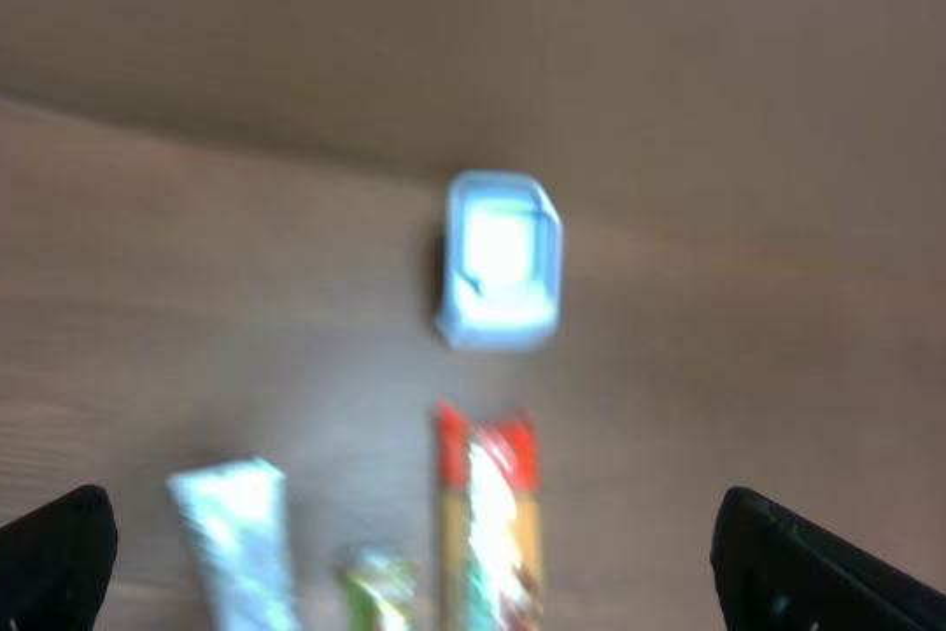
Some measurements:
Input: How much left-right adjustment before the fingers are lined up with the green packet? Answer in meters. Answer in JSON. Count right as positive.
Output: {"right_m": -0.022}
Input: would 0.1 m of forward travel leave the gripper short of the green packet
Answer in JSON.
Output: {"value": true}
